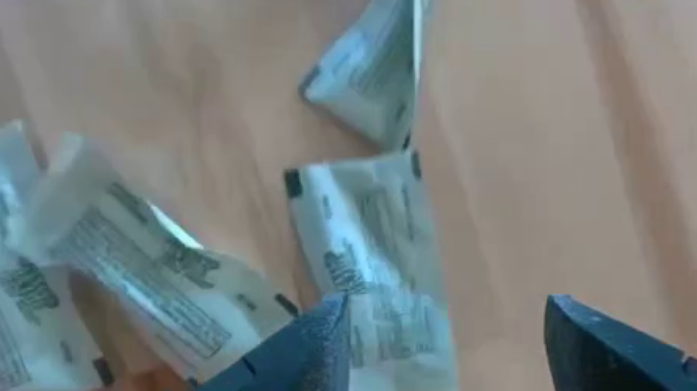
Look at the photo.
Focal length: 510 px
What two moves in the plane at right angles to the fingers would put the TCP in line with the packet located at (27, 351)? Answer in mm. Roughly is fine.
95 millimeters to the left, 9 millimeters down.
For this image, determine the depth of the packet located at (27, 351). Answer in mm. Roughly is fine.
112 millimeters.
